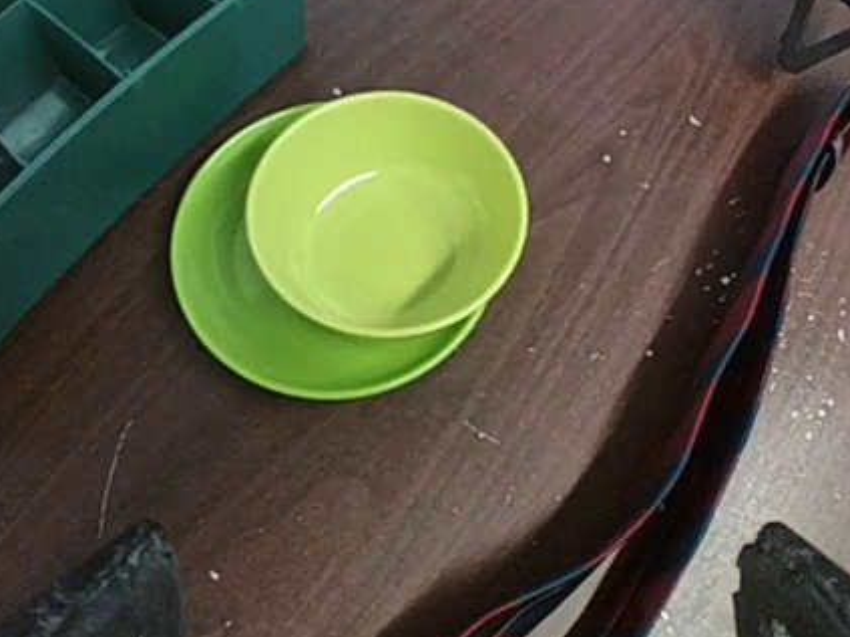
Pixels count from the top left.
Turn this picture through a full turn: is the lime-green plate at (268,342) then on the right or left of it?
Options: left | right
left
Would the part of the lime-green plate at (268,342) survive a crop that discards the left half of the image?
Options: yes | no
no
